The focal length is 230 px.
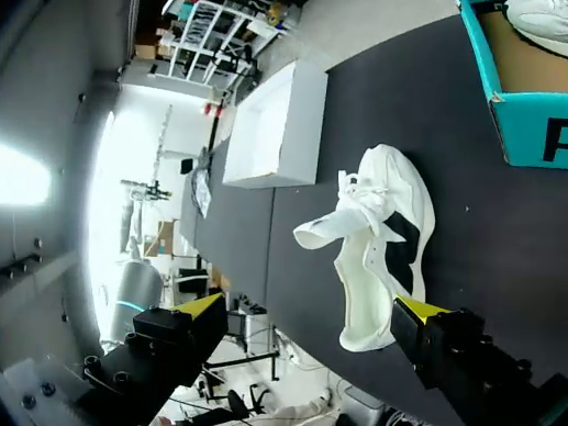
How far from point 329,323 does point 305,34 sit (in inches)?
116.46

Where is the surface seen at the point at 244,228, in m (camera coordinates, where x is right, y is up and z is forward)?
(-0.144, -0.057, 0.837)

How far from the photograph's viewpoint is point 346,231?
0.246m

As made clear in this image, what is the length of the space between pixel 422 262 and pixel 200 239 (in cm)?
146.1

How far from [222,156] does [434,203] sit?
1139 mm

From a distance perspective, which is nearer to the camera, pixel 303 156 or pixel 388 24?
pixel 303 156

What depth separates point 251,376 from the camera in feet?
8.077

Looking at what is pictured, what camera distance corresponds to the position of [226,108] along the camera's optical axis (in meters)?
4.280

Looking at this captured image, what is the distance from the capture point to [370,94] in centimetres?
38.7

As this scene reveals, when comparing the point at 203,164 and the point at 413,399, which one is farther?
the point at 203,164

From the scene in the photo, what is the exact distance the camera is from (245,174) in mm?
780

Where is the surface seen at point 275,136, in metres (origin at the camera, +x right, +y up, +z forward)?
(-0.030, 0.230, 0.679)

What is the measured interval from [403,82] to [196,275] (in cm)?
447.0

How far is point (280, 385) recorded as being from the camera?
74.55 inches

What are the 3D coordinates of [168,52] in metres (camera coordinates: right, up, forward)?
(-2.311, 3.043, 3.254)

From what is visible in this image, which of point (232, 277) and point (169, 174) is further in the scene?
point (169, 174)

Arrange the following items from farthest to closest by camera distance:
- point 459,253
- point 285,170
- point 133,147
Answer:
point 133,147 > point 285,170 > point 459,253

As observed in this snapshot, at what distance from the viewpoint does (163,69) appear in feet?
12.256

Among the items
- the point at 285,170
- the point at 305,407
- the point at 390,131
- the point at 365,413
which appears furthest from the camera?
the point at 305,407

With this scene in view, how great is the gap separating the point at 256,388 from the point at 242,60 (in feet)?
15.720

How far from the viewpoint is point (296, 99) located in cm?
46.1

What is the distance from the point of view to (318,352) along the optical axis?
44.7 cm

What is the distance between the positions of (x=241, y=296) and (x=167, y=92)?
4.246 metres
